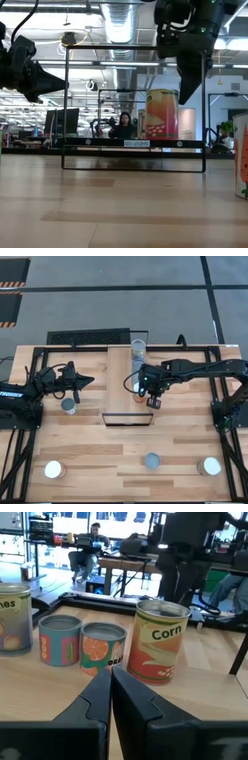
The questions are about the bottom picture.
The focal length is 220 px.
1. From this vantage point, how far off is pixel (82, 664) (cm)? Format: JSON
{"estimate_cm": 31.3}
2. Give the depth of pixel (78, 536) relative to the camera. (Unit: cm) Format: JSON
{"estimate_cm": 354.3}
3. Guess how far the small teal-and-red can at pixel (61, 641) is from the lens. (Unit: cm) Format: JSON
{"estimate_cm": 29.6}
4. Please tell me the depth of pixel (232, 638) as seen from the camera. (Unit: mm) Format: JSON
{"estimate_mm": 624}
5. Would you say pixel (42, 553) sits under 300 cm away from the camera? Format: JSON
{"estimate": false}
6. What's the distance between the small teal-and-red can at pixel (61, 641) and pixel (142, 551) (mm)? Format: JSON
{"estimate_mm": 173}
